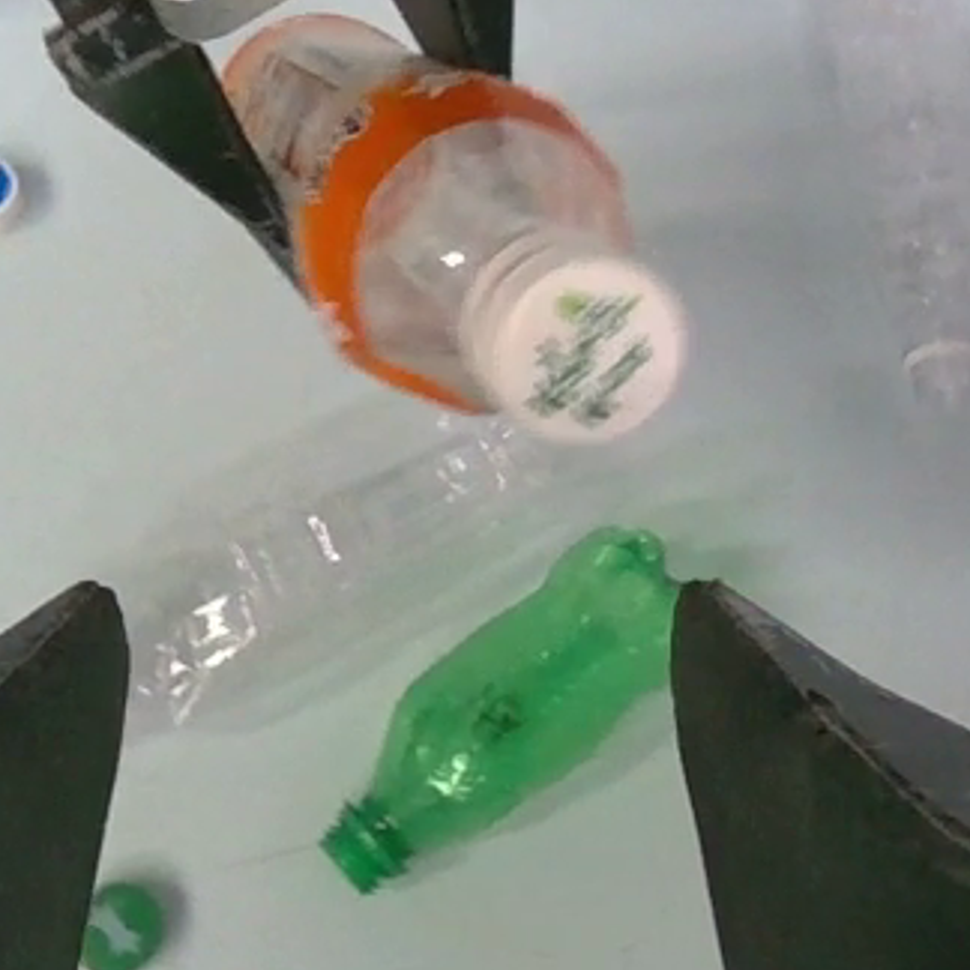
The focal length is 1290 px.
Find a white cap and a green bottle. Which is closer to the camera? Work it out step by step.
White cap: at (570, 318), depth ≈ 18.9 cm
Green bottle: at (516, 702), depth ≈ 44.5 cm
Depths: 18.9 < 44.5
Closer: white cap
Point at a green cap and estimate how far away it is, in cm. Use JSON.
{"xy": [130, 923], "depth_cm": 42.4}
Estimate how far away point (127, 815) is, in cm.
44.7
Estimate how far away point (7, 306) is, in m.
0.501
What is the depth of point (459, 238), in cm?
21.3
